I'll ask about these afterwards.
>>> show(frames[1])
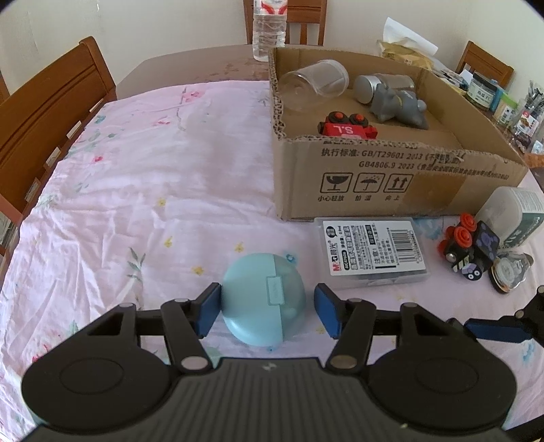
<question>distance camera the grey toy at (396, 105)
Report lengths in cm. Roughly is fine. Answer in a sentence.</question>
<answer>From the look of it, the grey toy at (396, 105) is 24cm from the camera.</answer>
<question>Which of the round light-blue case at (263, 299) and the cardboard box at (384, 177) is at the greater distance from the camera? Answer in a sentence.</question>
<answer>In this photo, of the round light-blue case at (263, 299) and the cardboard box at (384, 177), the more distant one is the cardboard box.</answer>
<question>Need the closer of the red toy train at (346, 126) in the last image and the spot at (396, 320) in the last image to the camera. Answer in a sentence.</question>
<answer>Comparing how far the red toy train at (346, 126) in the last image and the spot at (396, 320) in the last image are from the camera, the nearer is the spot at (396, 320) in the last image.</answer>
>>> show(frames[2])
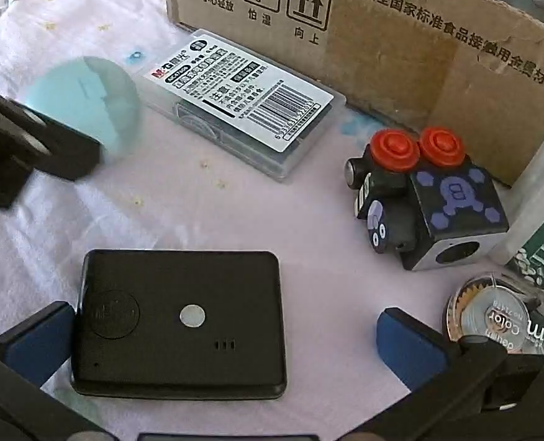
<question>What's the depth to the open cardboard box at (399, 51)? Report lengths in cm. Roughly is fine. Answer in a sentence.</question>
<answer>The distance from the camera to the open cardboard box at (399, 51) is 17cm.</answer>
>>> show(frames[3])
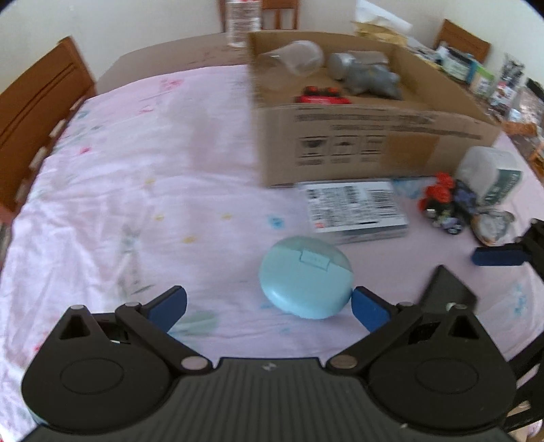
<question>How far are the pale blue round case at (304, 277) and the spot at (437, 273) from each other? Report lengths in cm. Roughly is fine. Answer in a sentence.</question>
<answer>distance from the pale blue round case at (304, 277) to the spot at (437, 273) is roughly 11cm</answer>
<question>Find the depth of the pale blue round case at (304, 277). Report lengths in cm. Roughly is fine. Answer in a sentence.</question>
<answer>The camera depth at the pale blue round case at (304, 277) is 13cm.</answer>
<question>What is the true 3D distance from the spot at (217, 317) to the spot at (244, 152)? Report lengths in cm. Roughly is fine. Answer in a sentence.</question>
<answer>A string stretched from the spot at (217, 317) to the spot at (244, 152) would measure 15cm.</answer>
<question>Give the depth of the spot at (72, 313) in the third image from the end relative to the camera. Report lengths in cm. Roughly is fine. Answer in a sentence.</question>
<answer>The spot at (72, 313) in the third image from the end sits 14cm from the camera.</answer>
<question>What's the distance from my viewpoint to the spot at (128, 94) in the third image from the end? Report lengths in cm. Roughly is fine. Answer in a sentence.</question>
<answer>From the lens, the spot at (128, 94) in the third image from the end is about 36cm away.</answer>
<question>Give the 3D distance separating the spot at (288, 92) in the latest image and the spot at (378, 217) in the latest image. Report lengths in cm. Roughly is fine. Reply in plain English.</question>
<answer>Straight-line distance, the spot at (288, 92) in the latest image to the spot at (378, 217) in the latest image: 19cm.</answer>
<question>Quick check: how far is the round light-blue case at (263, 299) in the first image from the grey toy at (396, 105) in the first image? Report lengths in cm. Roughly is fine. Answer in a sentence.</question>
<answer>Going straight from the round light-blue case at (263, 299) in the first image to the grey toy at (396, 105) in the first image covers 26cm.</answer>
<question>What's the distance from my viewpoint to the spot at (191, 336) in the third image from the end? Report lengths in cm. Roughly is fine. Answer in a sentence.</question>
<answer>The camera is separated from the spot at (191, 336) in the third image from the end by 7cm.</answer>
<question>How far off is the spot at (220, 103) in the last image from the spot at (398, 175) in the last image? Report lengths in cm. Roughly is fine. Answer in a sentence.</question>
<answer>Taking depth into account, the spot at (398, 175) in the last image and the spot at (220, 103) in the last image are 22cm apart.</answer>
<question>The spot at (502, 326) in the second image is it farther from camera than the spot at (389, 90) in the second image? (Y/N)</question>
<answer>N.</answer>
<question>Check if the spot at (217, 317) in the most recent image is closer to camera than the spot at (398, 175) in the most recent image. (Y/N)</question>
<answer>Y.</answer>
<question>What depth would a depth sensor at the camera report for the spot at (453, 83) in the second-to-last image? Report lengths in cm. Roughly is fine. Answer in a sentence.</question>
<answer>The distance from the camera to the spot at (453, 83) in the second-to-last image is 17cm.</answer>
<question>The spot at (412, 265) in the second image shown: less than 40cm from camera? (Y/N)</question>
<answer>Y.</answer>
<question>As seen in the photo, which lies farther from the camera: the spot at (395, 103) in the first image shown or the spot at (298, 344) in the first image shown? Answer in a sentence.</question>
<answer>When the spot at (395, 103) in the first image shown and the spot at (298, 344) in the first image shown are compared by camera distance, the farther is the spot at (395, 103) in the first image shown.</answer>
